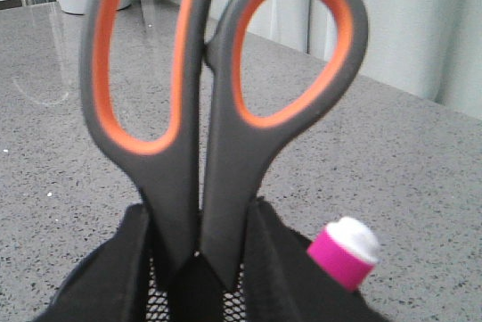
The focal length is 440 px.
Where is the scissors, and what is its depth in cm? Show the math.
Pixel: (245, 140)
Edges: (80, 59), (286, 143)
Apparent size = √((286 - 80)² + (143 - 59)²) = 222 px
True size ≈ 6.0 cm
Depth = focal length · true size / apparent size = 440 · 6.0 / 222 = 11.9 cm
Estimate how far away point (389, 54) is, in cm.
47.1
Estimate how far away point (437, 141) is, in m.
0.373
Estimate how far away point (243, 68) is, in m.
0.545
